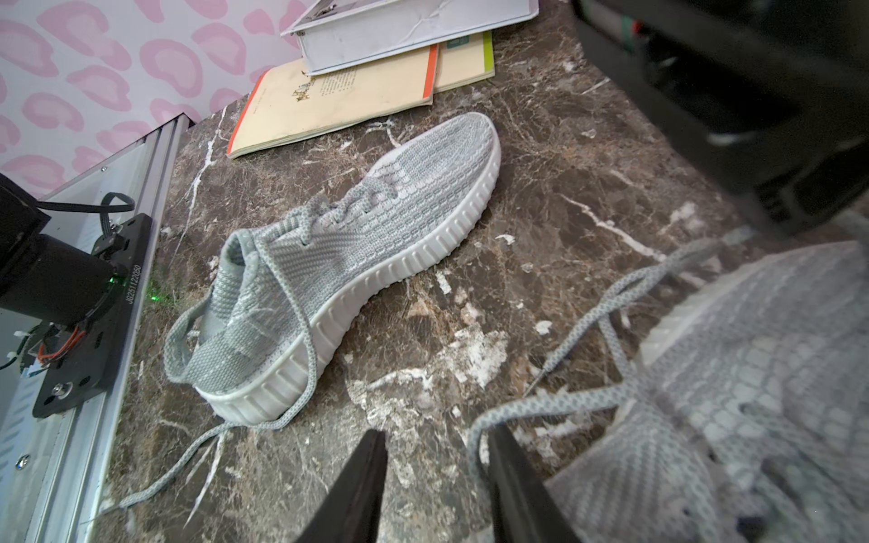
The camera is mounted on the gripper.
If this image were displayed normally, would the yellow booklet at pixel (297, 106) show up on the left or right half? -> Left.
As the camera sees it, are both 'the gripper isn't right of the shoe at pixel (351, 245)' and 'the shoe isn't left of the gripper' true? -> No.
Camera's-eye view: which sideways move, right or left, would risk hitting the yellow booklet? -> Left.
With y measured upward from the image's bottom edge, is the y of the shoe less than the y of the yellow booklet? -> Yes.
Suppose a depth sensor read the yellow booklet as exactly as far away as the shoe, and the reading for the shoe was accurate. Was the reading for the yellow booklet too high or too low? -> Too low.
